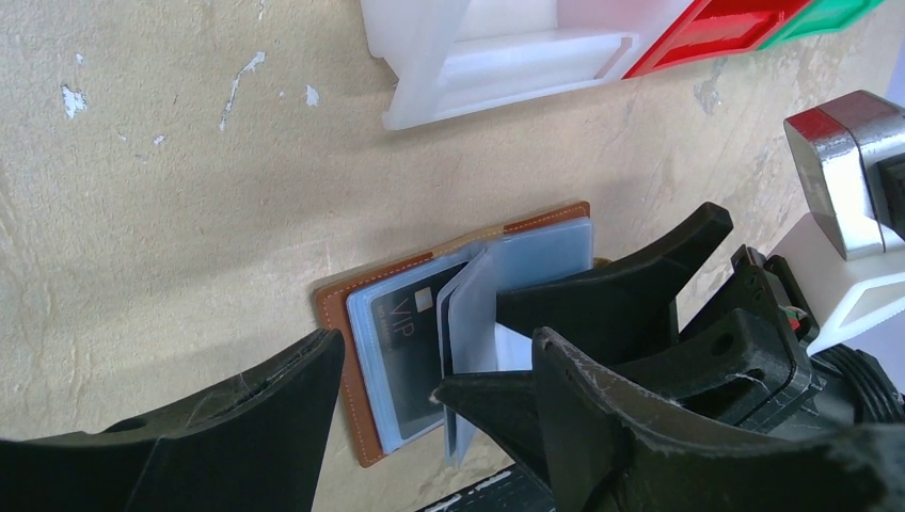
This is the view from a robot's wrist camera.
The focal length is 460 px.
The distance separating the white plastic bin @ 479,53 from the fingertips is 96 mm.
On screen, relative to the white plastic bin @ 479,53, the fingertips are lower.
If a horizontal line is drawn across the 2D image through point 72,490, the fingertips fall above it.
